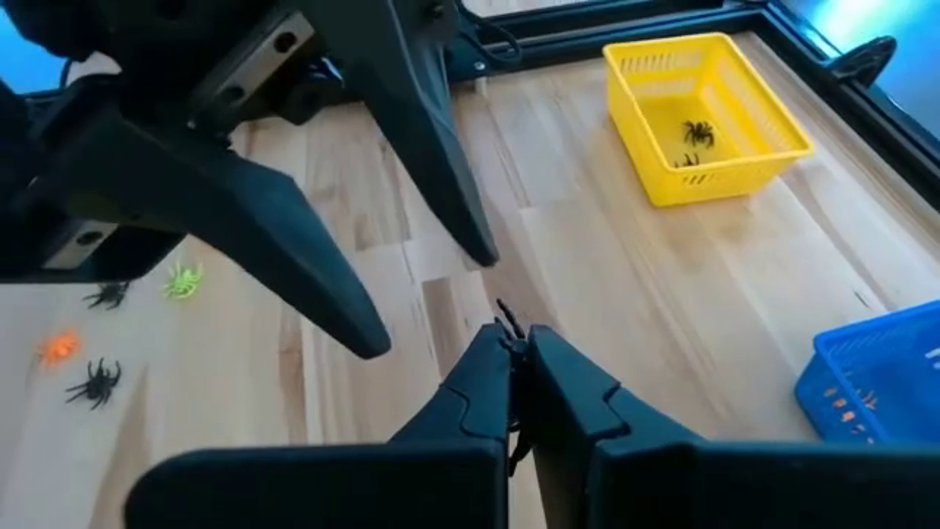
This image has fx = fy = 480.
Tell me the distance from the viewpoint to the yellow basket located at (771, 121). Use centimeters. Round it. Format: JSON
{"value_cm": 37}
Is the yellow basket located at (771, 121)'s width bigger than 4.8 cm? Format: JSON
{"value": true}
